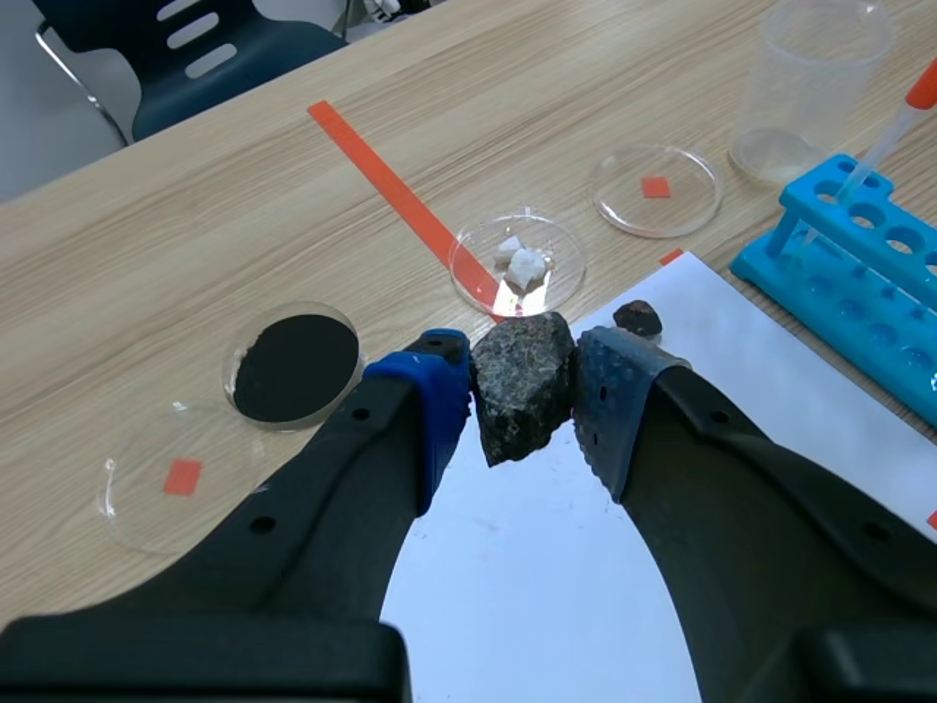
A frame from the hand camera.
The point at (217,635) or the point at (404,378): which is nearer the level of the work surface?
The point at (404,378)
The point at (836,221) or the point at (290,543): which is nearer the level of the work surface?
The point at (836,221)
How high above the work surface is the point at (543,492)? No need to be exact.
0 centimetres
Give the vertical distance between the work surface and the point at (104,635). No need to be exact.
25 centimetres
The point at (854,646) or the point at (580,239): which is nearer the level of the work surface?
The point at (580,239)
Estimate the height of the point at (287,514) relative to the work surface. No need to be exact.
23 centimetres
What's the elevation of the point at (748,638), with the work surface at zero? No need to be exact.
20 centimetres
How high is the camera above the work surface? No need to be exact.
30 centimetres
